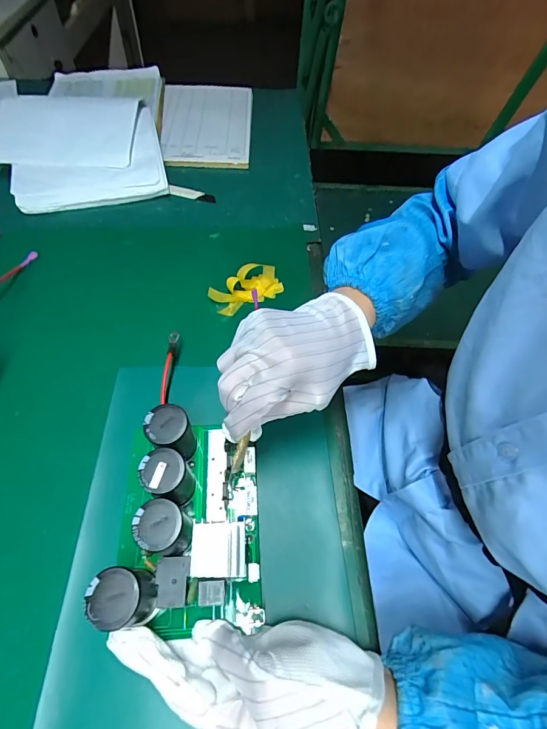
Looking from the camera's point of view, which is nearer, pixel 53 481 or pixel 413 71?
pixel 53 481

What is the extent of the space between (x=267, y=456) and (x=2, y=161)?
1.936 feet

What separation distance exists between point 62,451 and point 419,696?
0.336m

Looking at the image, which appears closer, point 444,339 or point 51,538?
point 51,538

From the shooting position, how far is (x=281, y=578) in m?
0.302

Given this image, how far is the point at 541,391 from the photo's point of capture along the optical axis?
22.5cm

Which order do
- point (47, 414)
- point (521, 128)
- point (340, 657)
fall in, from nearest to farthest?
point (340, 657)
point (521, 128)
point (47, 414)

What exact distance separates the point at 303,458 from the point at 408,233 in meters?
0.223

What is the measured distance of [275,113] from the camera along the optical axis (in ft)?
2.568

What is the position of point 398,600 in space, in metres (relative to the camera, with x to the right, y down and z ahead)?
(0.123, 0.231, 0.363)

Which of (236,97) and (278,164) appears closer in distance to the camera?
(278,164)

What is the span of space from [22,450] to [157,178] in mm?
419

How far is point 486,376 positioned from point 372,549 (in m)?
0.252

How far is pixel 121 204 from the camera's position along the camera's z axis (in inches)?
21.63

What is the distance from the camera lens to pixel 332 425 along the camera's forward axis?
374mm

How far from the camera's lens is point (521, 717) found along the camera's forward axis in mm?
227

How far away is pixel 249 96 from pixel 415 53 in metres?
0.339

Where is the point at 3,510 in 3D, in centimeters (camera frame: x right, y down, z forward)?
(-23.9, 13.0, 32.1)

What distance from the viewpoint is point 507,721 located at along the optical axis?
0.747 feet

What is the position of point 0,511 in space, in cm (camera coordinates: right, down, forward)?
(-24.2, 13.0, 32.1)

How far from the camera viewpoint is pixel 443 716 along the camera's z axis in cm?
21.0

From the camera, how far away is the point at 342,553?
30.9cm

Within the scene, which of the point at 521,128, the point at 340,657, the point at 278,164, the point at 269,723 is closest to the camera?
the point at 269,723
